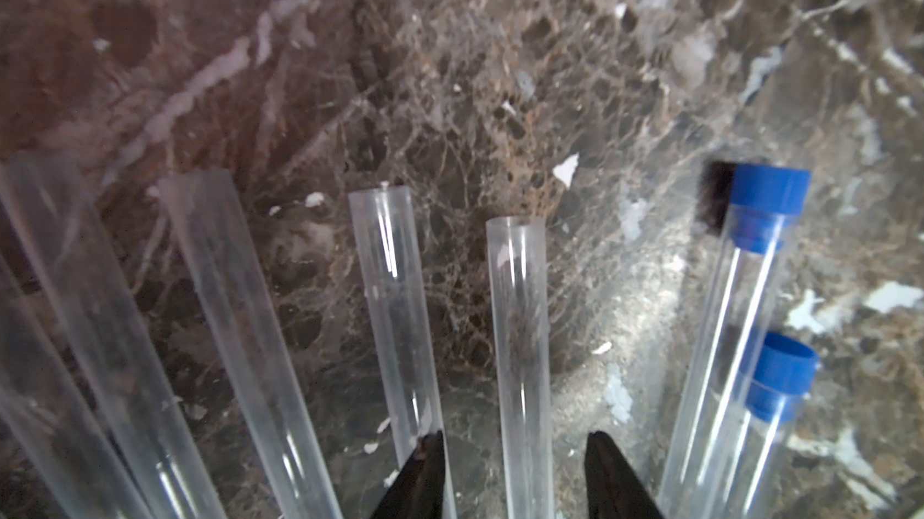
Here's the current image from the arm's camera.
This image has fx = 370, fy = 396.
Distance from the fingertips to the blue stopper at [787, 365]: 7.4 cm.
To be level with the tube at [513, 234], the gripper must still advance 3.1 cm.
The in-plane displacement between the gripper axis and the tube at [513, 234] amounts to 0.1 cm to the right and 4.3 cm up.
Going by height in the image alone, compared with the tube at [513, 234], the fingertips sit lower.
